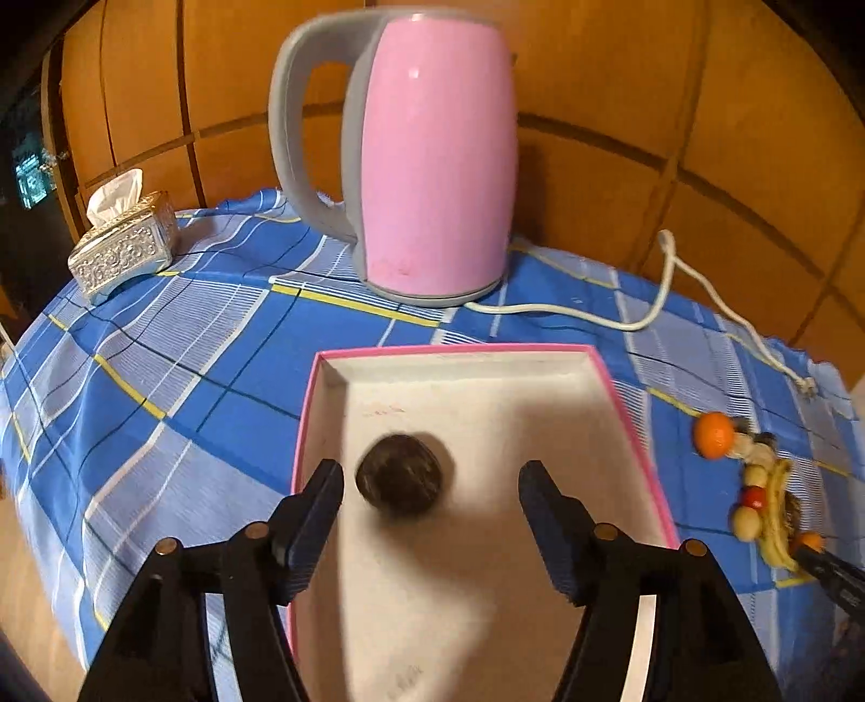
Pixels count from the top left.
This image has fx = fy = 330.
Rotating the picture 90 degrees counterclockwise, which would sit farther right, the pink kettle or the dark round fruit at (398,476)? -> the dark round fruit
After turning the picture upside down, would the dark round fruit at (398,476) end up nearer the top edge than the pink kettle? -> yes
